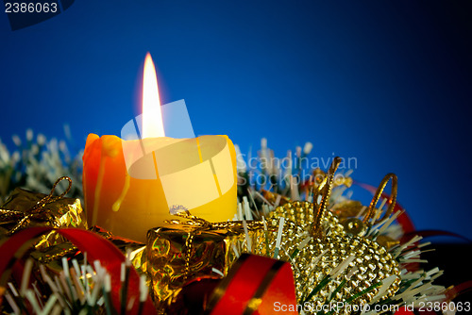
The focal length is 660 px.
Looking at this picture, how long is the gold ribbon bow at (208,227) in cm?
3.5 cm.

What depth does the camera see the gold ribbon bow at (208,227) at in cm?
Estimated at 21.9 cm.

